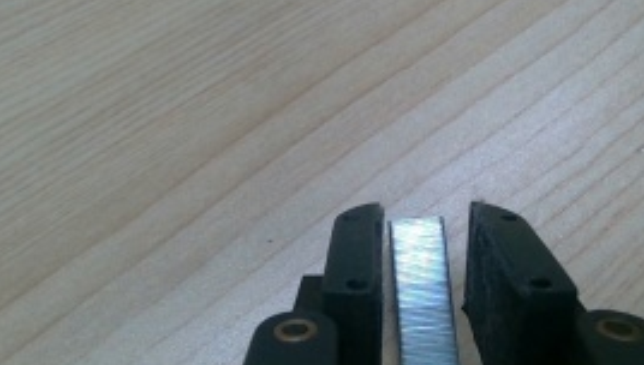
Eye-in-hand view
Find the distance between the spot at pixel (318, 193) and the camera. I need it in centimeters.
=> Somewhere near 13.0 cm.
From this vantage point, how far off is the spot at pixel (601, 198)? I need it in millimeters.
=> I'd say 122 mm.
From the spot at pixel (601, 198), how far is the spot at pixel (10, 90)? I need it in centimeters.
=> Roughly 15.8 cm in a straight line.
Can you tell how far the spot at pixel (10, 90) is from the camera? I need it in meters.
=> Around 0.150 m.
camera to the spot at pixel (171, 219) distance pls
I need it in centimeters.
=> Around 13.2 cm.
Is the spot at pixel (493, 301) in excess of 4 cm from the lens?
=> Yes.
